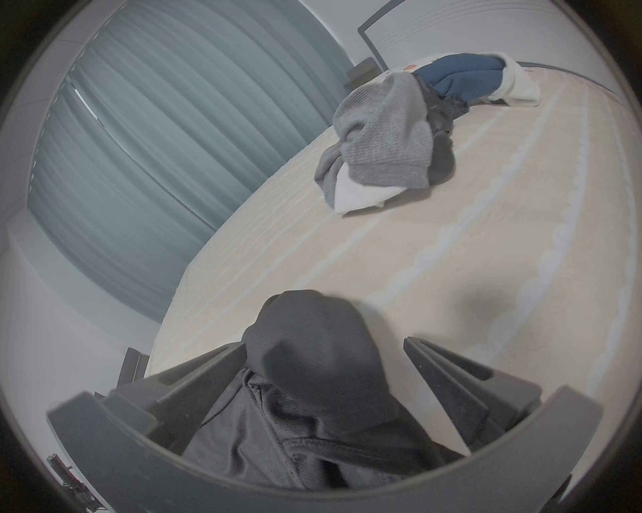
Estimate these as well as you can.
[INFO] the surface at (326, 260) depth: 19.7cm
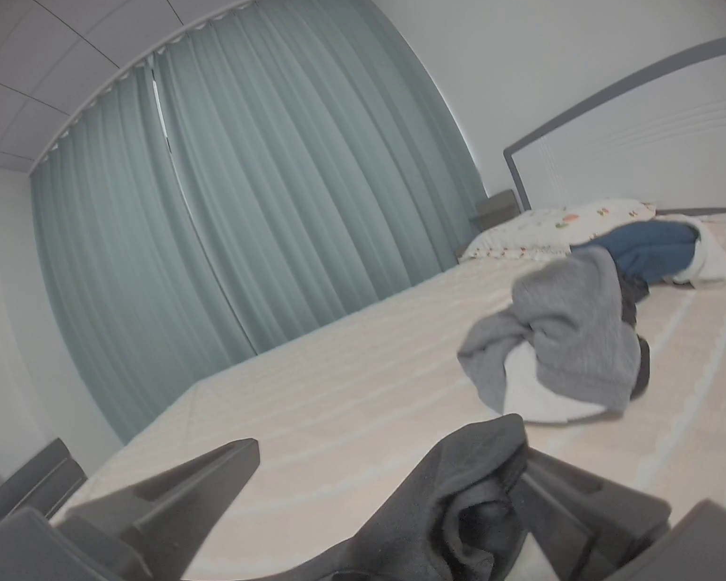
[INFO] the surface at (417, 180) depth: 139.5cm
